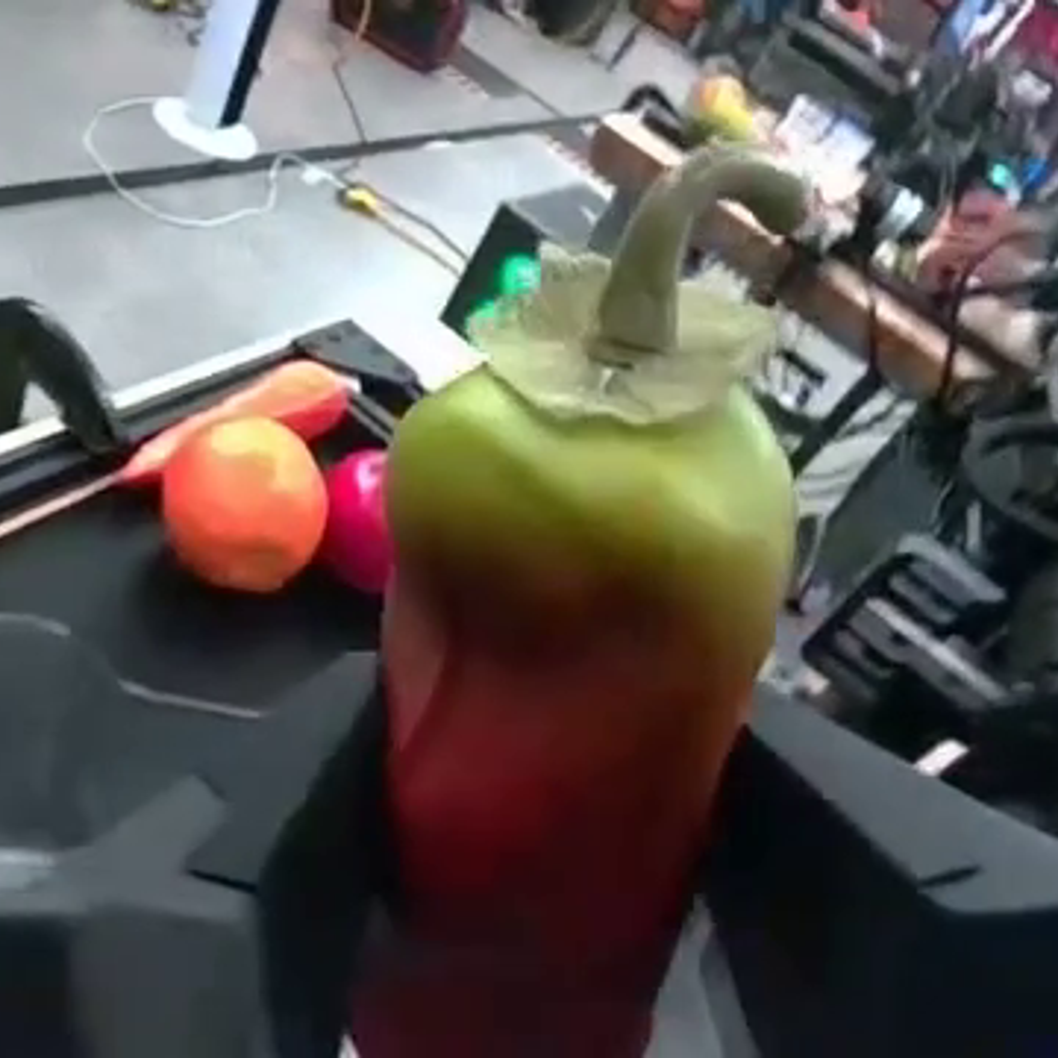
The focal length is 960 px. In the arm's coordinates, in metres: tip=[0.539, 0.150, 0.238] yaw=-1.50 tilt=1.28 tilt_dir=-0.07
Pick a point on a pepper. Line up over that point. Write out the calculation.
Pepper: pixel (580, 648)
Spot straight below the gripper: (540, 703)
Error right in the image ≈ -0.014 m, after correcting for the viewing angle (in raw pixels, the point is right of the landing spot)
Error up in the image ≈ -0.021 m, after correcting for the viewing angle (in raw pixels, the point is above the landing spot)
Image right, in the arm's axes = (cos(yaw), sin(yaw)) = (cos(-1.50), sin(-1.50)) = (0.071, -0.997)
Image up, in the arm's axes = (-sin(yaw), cos(yaw)) = (0.997, 0.071)
Move = error right × image right + error up × image up = -0.014 × (0.071, -0.997) + (-0.021) × (0.997, 0.071) = (-0.022, 0.012) m
New position = tip + move = (0.539, 0.150) + (-0.022, 0.012) = (0.517, 0.162) m
Length of the move = √((-0.022)² + 0.012²) = 0.025 m
Lined up to begin with (within 0.02 m)? 0.025 ≥ 0.02, so no
